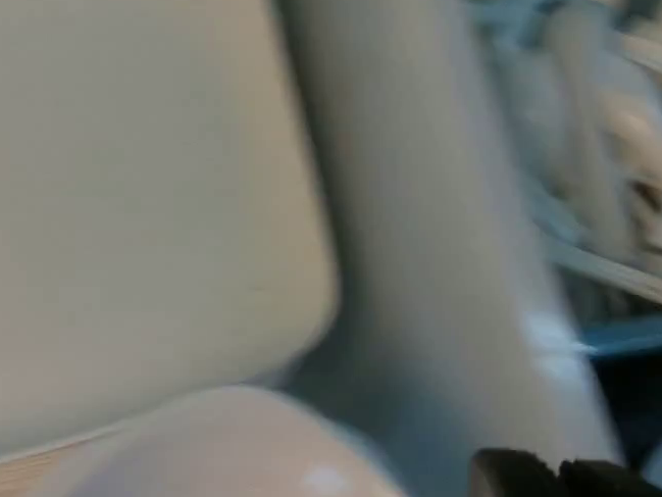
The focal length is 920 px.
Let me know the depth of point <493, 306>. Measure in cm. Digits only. 32.1
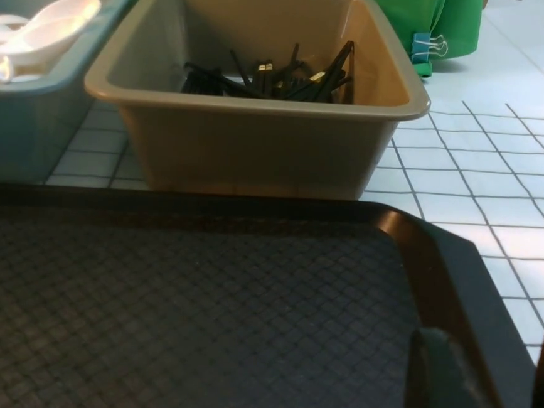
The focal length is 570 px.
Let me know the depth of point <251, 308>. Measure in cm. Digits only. 32.6
